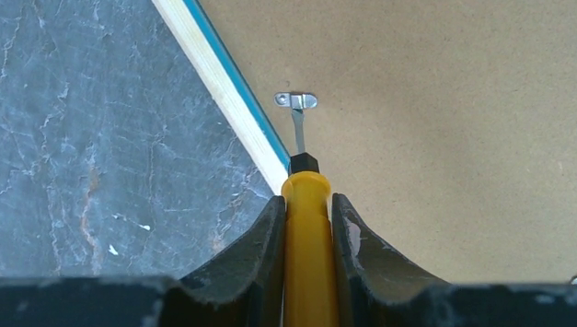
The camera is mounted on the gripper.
distance from camera to the spot at <327, 153>? A rough figure will do. Say it as you would aloud. Twenty-two centimetres
distance from camera to the spot at <219, 160>? A rough figure will do. Say it as you would aloud. Twenty-five centimetres
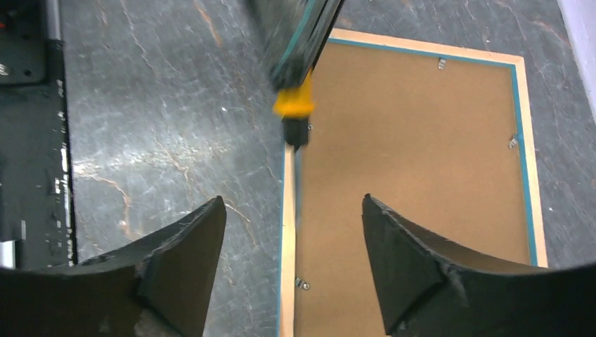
distance from camera to the spot at <519, 267>? A rough figure will do. Say it as you would aloud. Seven centimetres
distance from camera to the spot at <476, 279>? A rough figure will do. Say it as you would aloud. Six centimetres
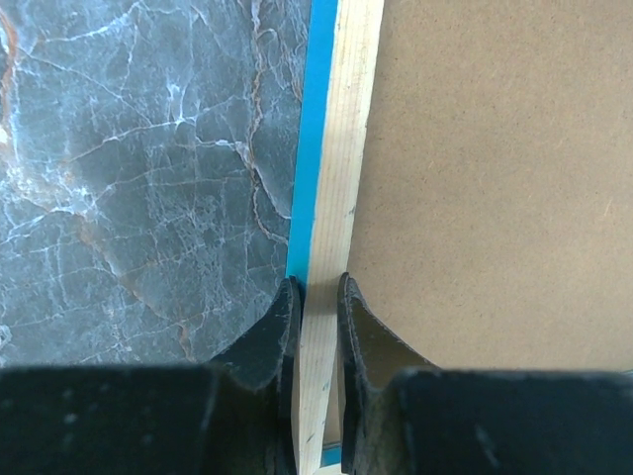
distance from camera to the spot at <484, 301>? A rough figure will do. Say it as you would aloud. Twenty centimetres
distance from camera to the spot at <302, 37>? A rough figure will do. Say it as you would aloud. Thirteen centimetres
